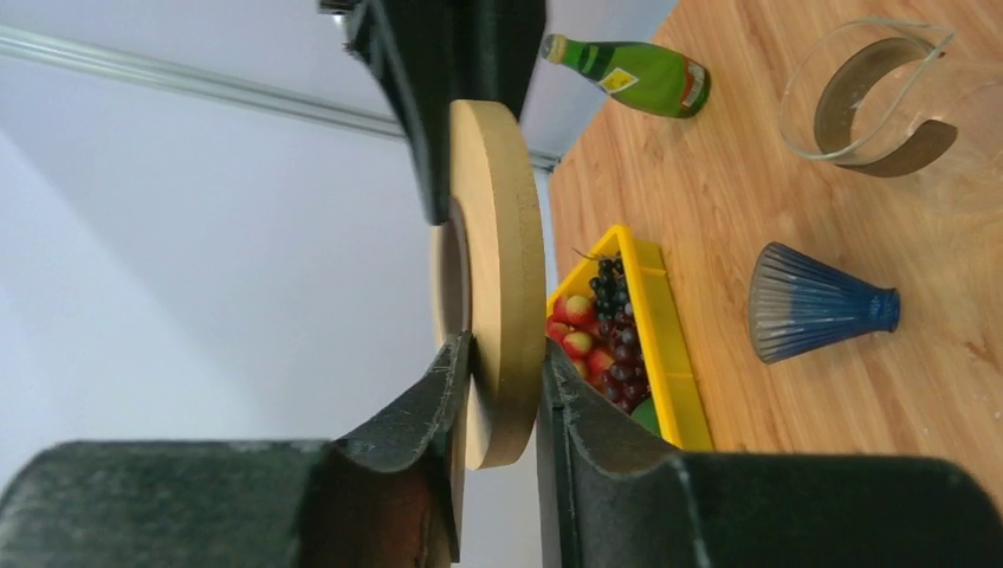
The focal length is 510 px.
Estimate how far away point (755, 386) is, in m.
0.455
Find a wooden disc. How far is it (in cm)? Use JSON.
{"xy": [489, 292], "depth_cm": 12.7}
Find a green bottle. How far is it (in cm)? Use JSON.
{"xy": [646, 76], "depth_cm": 52.9}
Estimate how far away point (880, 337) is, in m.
0.361
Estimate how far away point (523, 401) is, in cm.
12.6
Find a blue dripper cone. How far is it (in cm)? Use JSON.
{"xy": [816, 307], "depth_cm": 35.8}
